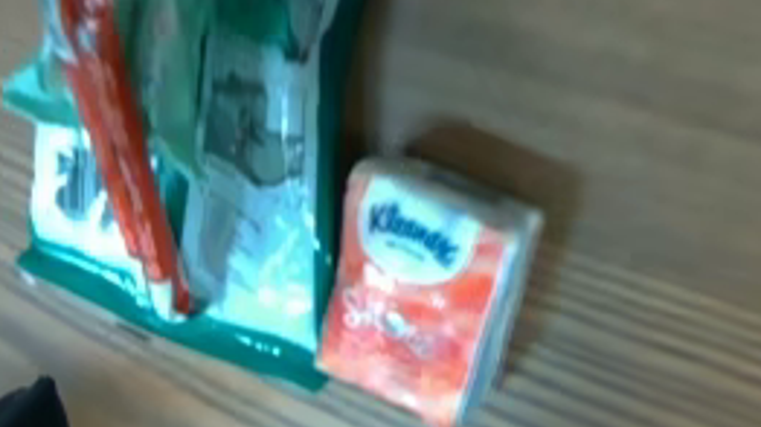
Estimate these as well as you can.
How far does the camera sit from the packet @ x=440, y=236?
10.5 in

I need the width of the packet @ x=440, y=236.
2.1 in

